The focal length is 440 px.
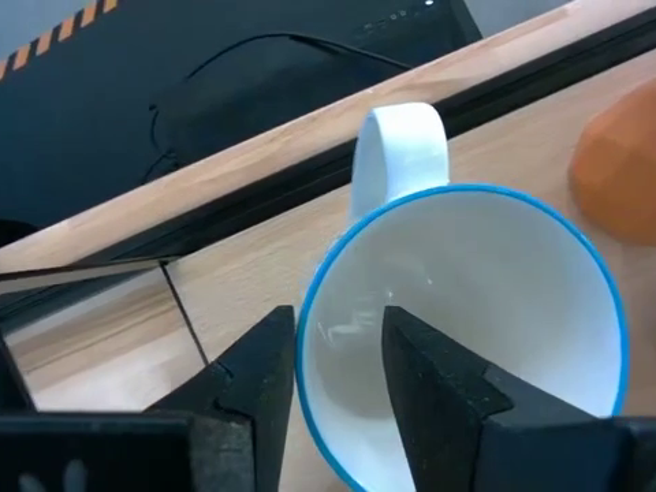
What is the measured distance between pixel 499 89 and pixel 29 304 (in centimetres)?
27.7

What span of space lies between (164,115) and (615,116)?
0.562 meters

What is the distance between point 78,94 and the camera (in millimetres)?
1006

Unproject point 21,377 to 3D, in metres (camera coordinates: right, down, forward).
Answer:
(-0.058, 0.025, 0.080)

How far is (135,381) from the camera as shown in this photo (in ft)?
0.808

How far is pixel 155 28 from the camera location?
40.17 inches

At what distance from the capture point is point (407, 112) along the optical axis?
0.405 ft

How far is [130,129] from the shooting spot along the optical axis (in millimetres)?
1009

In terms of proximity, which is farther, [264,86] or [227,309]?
[264,86]

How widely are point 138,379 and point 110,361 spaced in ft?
0.063

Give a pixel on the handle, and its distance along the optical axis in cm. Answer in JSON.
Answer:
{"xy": [401, 137], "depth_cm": 12.2}

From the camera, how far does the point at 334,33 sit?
24.74 inches

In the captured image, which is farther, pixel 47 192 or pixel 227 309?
pixel 47 192

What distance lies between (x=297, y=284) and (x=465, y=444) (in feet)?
0.485

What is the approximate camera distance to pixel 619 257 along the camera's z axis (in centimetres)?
22.5

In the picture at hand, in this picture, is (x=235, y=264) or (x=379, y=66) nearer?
(x=235, y=264)

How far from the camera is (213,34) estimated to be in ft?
3.374

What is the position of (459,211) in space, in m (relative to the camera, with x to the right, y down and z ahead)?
(0.034, -0.009, 0.117)
